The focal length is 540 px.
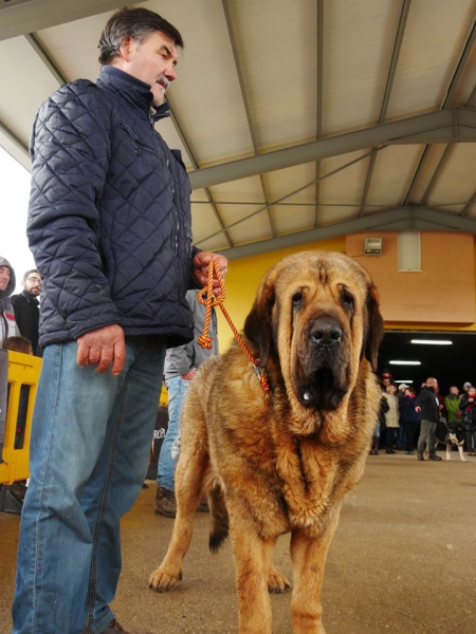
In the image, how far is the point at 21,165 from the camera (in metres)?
11.4

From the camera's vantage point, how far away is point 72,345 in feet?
5.52

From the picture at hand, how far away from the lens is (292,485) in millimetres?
1929

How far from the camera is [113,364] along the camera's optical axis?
1.66 meters

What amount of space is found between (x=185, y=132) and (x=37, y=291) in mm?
6394

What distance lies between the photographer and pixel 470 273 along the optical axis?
62.9 ft

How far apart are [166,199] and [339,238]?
18.8 meters

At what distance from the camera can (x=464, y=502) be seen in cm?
592

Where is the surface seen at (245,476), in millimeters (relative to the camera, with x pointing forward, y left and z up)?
(1978, -29, -588)

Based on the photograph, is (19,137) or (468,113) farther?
(468,113)

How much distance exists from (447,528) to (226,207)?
1311 centimetres

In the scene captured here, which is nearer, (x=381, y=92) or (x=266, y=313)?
(x=266, y=313)

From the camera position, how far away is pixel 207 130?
11625 millimetres

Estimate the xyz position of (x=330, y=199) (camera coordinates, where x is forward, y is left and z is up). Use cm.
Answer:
(1758, -304, 387)

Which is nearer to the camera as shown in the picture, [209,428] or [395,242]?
[209,428]

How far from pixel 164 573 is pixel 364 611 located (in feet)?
3.19

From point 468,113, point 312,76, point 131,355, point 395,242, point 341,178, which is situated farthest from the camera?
point 395,242

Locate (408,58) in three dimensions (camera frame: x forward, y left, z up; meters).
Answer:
(11.16, -3.56, 5.39)

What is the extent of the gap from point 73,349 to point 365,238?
1895cm

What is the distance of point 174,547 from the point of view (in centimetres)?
275

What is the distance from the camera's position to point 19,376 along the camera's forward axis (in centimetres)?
413

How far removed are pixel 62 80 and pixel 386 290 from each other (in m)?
13.4

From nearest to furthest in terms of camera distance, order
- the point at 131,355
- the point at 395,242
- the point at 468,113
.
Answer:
the point at 131,355, the point at 468,113, the point at 395,242
